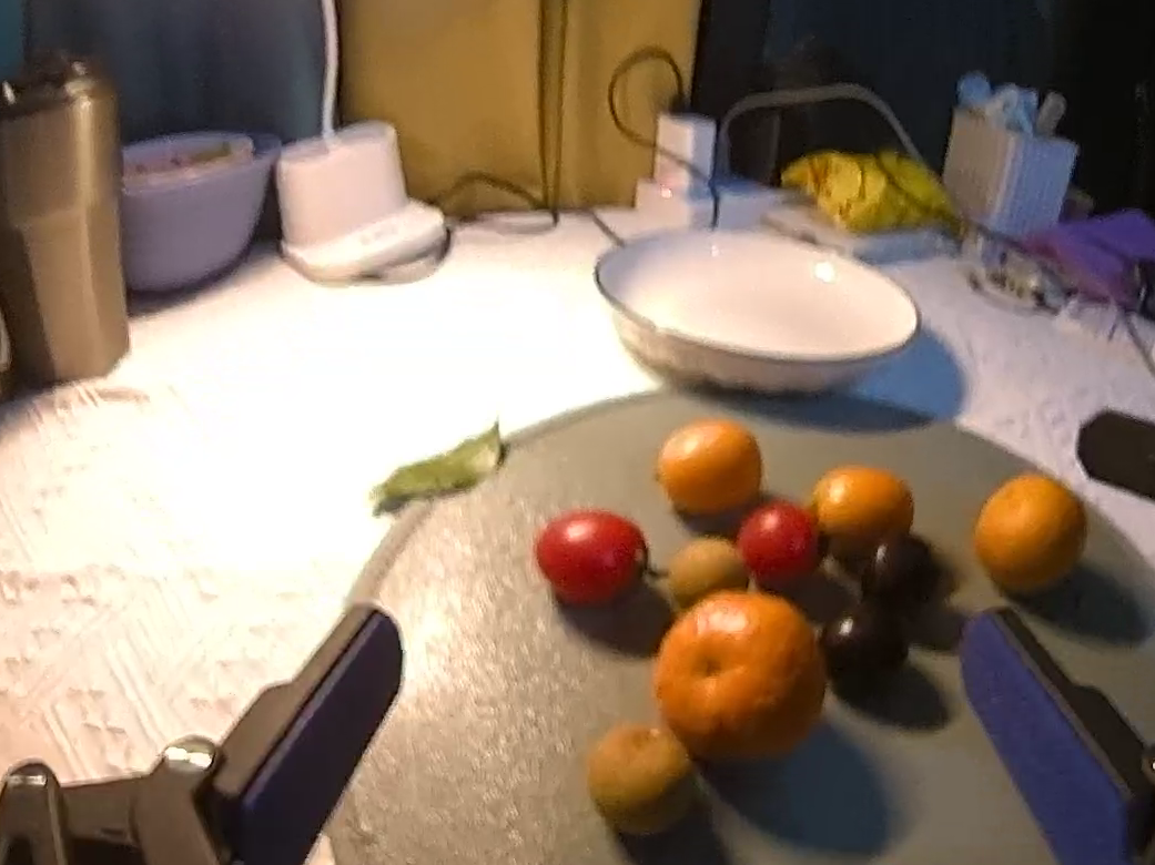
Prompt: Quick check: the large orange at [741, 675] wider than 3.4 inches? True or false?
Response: false

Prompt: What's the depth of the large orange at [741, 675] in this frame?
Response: ~5.9 inches

